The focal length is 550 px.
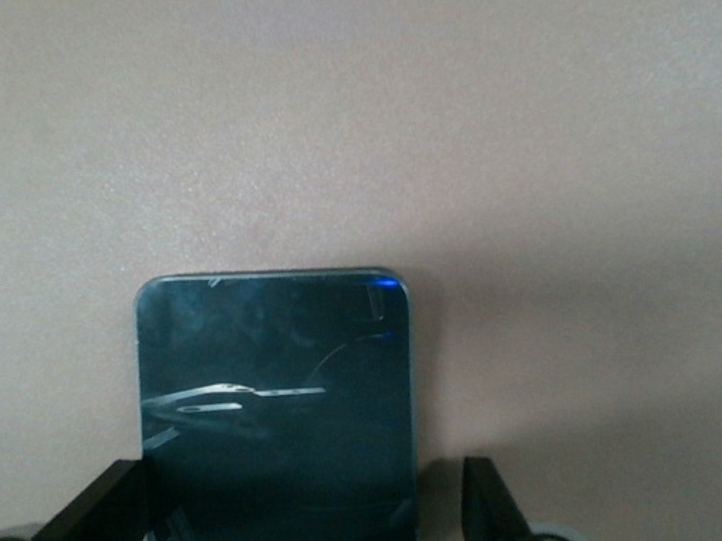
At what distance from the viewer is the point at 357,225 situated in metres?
0.154

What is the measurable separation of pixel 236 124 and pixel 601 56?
10.2cm

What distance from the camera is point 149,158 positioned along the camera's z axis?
157 mm

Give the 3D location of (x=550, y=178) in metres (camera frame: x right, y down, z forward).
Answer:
(0.051, -0.025, 0.150)

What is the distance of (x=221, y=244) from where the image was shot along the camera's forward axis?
0.157 meters

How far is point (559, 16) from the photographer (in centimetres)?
14.9

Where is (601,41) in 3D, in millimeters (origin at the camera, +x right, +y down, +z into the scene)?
(65, -62, 149)

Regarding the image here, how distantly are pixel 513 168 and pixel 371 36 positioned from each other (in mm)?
54

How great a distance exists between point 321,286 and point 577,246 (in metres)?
0.070

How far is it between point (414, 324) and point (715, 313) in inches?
3.16

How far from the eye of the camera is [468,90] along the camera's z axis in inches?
5.96

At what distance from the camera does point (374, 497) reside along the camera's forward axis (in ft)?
0.466

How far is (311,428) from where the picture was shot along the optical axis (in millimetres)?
143

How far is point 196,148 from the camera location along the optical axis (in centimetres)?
15.6

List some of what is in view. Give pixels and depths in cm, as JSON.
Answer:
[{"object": "glossy black phone", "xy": [277, 396], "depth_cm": 14.4}]
